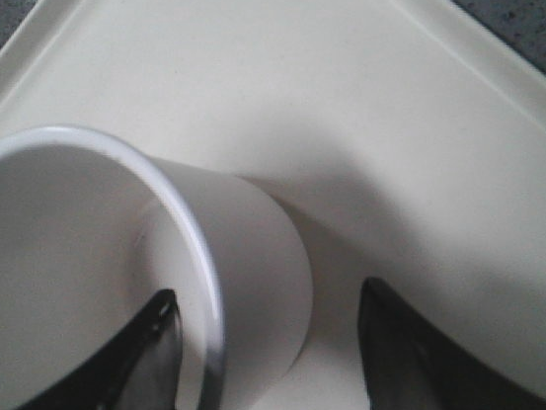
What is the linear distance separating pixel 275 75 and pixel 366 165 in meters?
0.051

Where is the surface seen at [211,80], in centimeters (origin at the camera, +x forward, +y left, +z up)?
(20.0, 2.5, 5.2)

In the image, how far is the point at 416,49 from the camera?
0.171 m

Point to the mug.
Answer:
(185, 386)

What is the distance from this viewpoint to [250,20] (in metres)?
0.195

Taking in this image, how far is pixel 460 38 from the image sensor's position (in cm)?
16.3

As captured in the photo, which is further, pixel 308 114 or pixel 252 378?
pixel 308 114

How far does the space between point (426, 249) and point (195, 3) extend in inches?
5.37

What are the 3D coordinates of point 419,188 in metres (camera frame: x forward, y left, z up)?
(0.169, -0.050, 0.006)

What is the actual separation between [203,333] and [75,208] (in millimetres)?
69

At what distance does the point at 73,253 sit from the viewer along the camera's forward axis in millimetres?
177

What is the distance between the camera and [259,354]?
0.416ft

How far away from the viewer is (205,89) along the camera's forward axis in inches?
7.89

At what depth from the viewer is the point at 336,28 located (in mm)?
182

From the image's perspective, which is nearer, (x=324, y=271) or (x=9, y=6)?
(x=324, y=271)

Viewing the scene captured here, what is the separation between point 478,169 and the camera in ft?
0.533

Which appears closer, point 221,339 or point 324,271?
point 221,339

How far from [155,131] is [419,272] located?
4.76 inches
